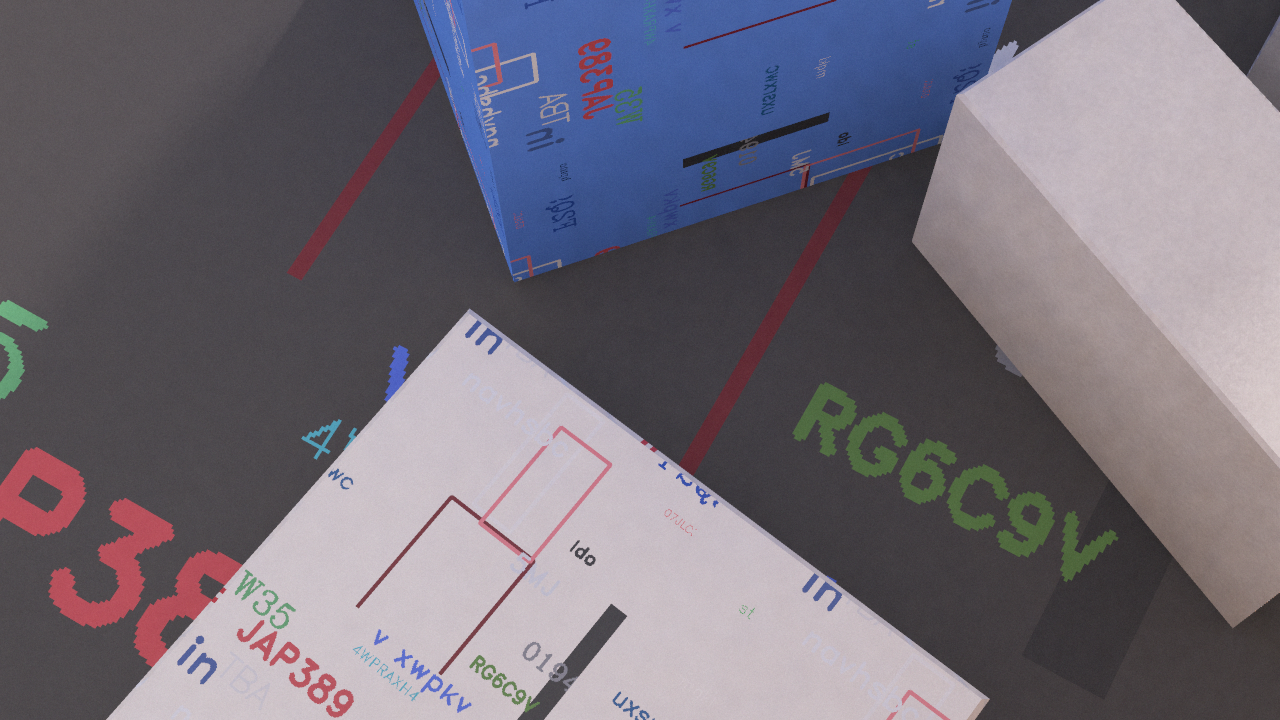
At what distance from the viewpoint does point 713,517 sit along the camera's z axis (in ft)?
0.793

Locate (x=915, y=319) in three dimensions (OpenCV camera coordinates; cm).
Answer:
(4.0, -0.6, 27.9)

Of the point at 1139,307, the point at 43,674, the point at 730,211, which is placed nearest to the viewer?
the point at 1139,307

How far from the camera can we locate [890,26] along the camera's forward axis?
247 mm

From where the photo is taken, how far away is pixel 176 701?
234mm

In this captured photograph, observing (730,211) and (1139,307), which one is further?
(730,211)

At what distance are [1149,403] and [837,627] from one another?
0.050 meters

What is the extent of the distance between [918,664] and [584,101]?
0.081 m

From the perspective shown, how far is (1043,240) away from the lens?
243 millimetres

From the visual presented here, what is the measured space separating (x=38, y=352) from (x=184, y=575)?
0.041 metres

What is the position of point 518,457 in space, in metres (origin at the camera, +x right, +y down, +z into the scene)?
(-0.016, 0.013, 0.245)

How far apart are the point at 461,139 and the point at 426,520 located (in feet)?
0.237

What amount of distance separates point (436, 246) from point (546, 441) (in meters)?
0.051

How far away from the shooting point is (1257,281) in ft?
0.755

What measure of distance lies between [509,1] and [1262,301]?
0.097 meters

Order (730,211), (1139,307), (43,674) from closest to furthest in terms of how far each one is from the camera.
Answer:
(1139,307) → (43,674) → (730,211)

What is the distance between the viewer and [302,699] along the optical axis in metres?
0.234

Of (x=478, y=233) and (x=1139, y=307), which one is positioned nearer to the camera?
(x=1139, y=307)

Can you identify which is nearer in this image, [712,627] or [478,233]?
[712,627]

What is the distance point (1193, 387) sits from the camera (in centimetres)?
23.0

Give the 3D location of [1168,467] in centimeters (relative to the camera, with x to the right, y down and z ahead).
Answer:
(6.9, 1.4, 25.0)

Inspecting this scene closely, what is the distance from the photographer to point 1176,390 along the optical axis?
9.22 inches

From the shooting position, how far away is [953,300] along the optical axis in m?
0.280
